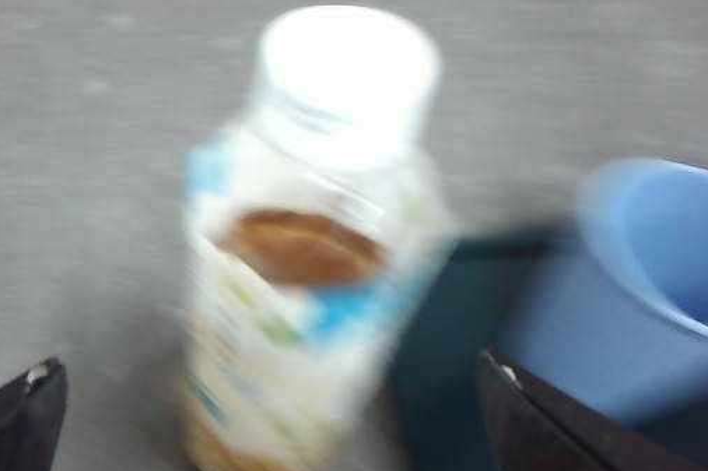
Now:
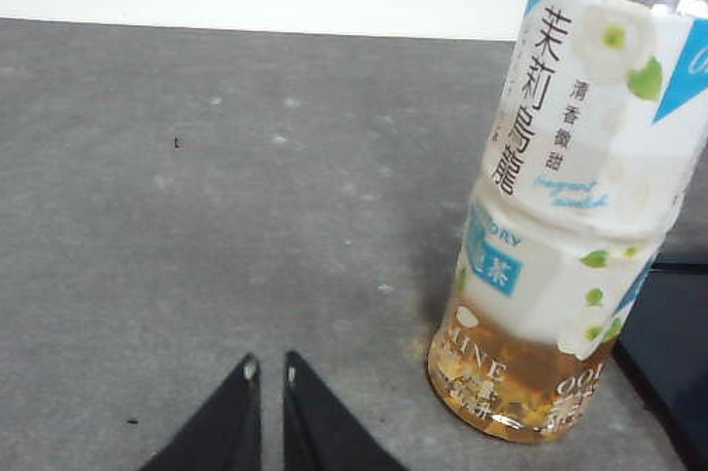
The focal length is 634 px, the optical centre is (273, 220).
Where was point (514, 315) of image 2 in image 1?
[227, 443]
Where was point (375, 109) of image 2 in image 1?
[217, 29]
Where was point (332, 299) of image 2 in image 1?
[115, 332]
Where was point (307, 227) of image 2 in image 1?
[105, 226]
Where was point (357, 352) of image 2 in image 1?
[128, 403]
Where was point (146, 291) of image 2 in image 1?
out of view
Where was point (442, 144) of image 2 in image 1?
hidden
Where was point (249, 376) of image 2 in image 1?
on the gripper
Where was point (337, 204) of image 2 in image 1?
[146, 189]
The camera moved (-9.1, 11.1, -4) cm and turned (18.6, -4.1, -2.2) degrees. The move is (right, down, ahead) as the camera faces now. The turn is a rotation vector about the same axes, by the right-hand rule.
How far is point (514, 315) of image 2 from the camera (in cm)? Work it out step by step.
Same point in image 1: (227, 443)
Lens distortion: small
Corrected for the turn = (227, 443) rotated by (-18.6, 4.1, 2.2) degrees = (254, 712)
Disparity in y = 712 - 315 = 397 px
Pixels from centre = 712 - 220 = 492 px
Depth = (focal length × move down - pixels from centre × move ahead) / disparity = (634 × 11.1 - 492 × (-4)) / 397 = (7037.4 - (-1968)) / 397 = 9005.4 / 397 = 22.7 cm
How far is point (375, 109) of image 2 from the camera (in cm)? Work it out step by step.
Same point in image 1: (217, 29)
Lens distortion: small
Corrected for the turn = (217, 29) rotated by (-18.6, 4.1, 2.2) degrees = (267, 240)
Disparity in y = 240 - 109 = 131 px
Pixels from centre = 240 - 220 = 20 px
Depth = (focal length × move down - pixels from centre × move ahead) / disparity = (634 × 11.1 - 20 × (-4)) / 131 = (7037.4 - (-80)) / 131 = 7117.4 / 131 = 54.3 cm
